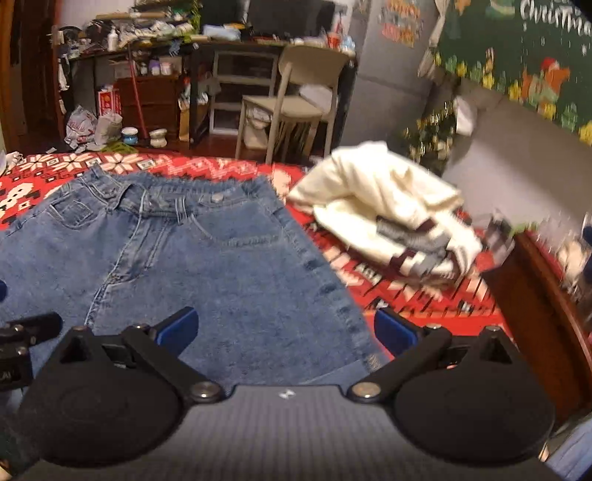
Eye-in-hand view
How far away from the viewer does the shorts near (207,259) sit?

27.7 centimetres

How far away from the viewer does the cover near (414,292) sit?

29.9 centimetres

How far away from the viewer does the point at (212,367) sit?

19.1 centimetres

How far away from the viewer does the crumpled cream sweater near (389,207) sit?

31.4 centimetres

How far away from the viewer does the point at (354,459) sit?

3.6 centimetres

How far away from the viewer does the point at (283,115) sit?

108.5 centimetres

